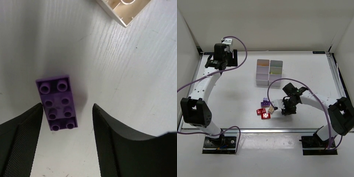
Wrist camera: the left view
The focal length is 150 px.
Question: I need to center on the purple lego located at (56,103). Shift left or right?
Answer: left

Question: Distance of the purple lego located at (56,103) from the lens (inches)? No need to be exact.
Answer: 6

